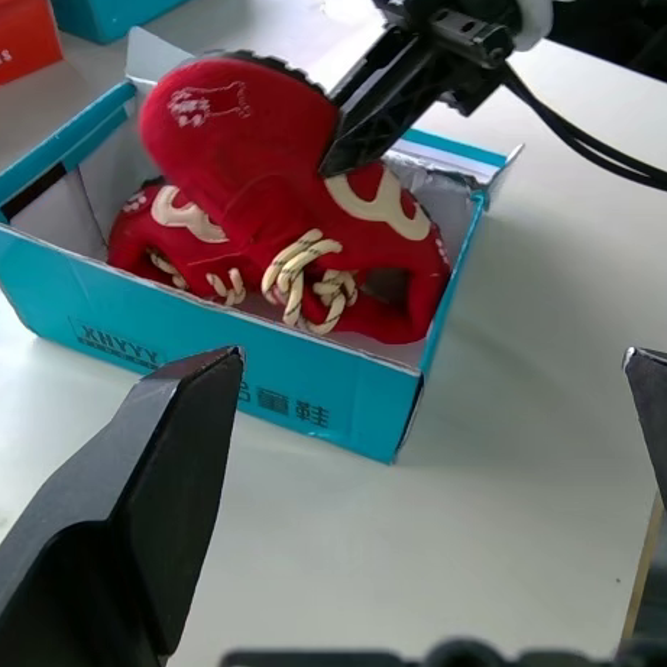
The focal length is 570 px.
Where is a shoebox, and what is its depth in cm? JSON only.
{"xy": [346, 388], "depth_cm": 24.3}
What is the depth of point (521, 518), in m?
0.277
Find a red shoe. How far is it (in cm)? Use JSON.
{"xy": [236, 128], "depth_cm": 24.5}
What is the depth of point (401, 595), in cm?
24.8
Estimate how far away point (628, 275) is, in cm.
39.8
